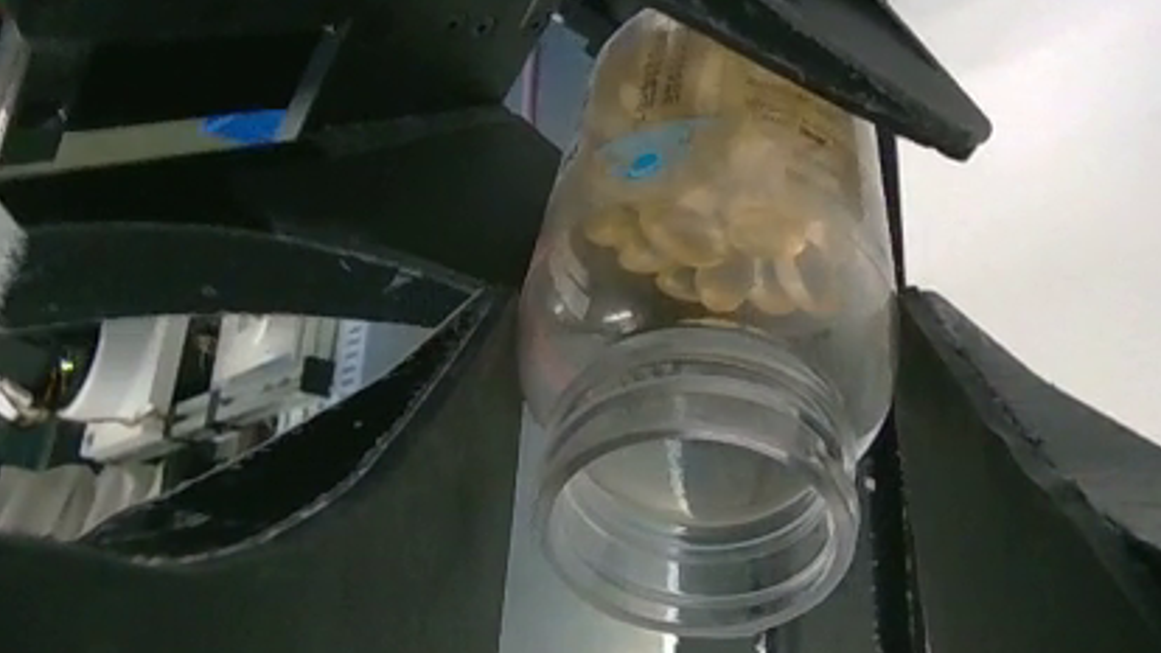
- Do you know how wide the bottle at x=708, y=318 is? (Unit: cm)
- 4.7 centimeters
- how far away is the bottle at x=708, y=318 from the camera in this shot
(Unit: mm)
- 123 millimeters
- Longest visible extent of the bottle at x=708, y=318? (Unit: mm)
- 76 millimeters
